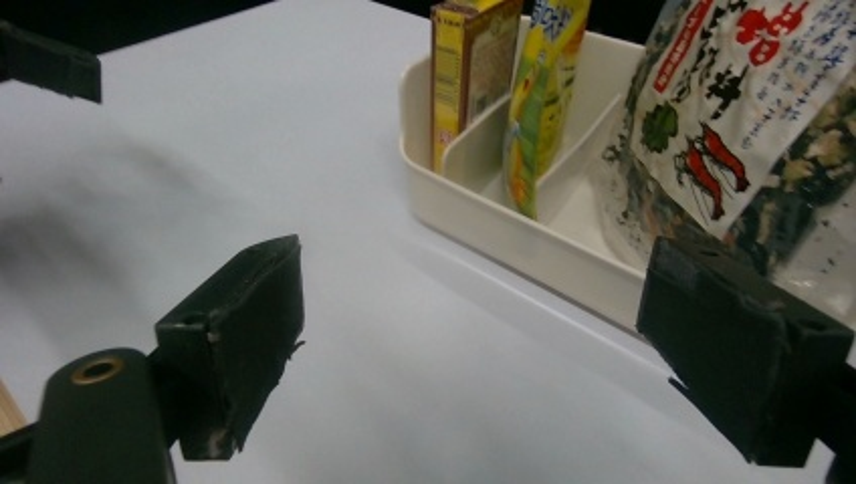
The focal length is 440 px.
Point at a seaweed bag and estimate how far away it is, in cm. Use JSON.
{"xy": [546, 75], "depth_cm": 20.1}
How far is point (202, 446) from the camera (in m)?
0.067
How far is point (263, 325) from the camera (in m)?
0.076
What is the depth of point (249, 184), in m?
0.311
